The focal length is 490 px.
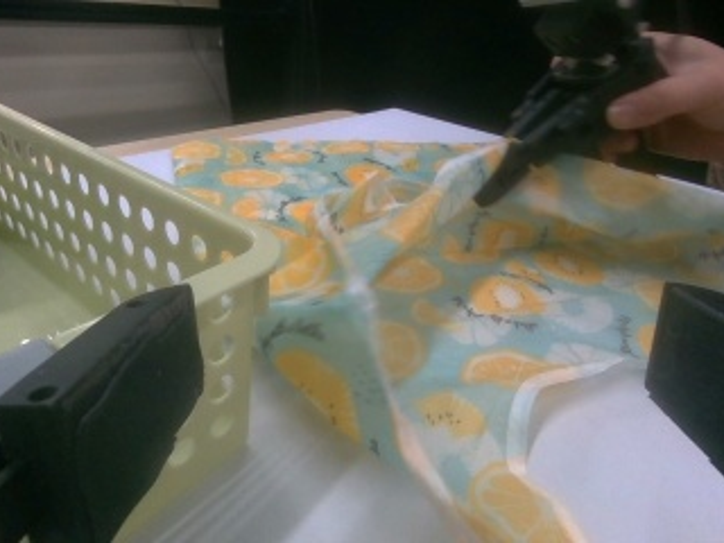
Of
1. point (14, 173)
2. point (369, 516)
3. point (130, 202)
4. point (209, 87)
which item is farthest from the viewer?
point (209, 87)

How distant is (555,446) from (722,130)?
9.34 inches

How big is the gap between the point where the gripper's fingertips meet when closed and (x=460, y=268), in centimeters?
19.3

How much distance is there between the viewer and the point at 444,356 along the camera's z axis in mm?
232

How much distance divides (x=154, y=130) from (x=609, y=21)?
163.0cm

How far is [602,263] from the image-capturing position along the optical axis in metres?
0.32

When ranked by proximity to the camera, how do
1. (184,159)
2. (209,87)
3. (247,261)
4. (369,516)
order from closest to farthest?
(247,261), (369,516), (184,159), (209,87)

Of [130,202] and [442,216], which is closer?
[130,202]

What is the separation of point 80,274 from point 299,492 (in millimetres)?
146

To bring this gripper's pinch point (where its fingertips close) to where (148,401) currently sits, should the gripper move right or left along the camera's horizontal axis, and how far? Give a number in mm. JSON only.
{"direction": "left", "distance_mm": 45}

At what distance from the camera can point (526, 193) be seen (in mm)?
318

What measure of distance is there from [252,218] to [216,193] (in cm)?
5.0

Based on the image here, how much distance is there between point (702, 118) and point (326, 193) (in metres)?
0.26

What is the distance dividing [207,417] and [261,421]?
0.04m

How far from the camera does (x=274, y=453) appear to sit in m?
0.18

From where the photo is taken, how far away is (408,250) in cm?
28.6

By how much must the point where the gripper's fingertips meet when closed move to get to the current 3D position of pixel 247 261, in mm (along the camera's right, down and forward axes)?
(-43, -10, 20)

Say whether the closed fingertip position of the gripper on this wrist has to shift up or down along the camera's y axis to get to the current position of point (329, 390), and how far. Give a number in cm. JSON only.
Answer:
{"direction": "down", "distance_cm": 3.9}

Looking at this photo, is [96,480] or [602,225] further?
[602,225]

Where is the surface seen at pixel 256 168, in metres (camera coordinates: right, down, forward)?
(-0.092, -0.091, 0.435)

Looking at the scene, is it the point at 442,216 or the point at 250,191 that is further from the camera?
the point at 250,191

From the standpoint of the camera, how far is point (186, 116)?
167.6 centimetres

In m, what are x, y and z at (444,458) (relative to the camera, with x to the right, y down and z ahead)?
(0.031, 0.069, 0.180)

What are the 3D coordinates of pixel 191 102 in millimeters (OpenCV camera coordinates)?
(-574, -568, 1664)

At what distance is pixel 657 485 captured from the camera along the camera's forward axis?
0.18 meters

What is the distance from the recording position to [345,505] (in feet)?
0.54

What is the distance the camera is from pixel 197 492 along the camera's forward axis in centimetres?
16.4
